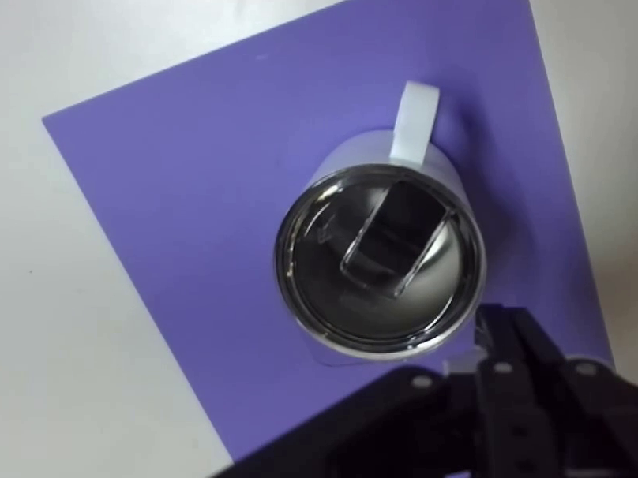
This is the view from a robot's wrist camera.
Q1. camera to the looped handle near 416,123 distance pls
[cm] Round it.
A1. The looped handle near 416,123 sits about 23 cm away.

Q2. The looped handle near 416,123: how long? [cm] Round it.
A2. I'd put the looped handle near 416,123 at 3 cm.

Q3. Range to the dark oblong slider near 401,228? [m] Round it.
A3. I'd estimate 0.24 m.

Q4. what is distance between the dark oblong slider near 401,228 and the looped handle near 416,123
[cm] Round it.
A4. Best guess: 4 cm.

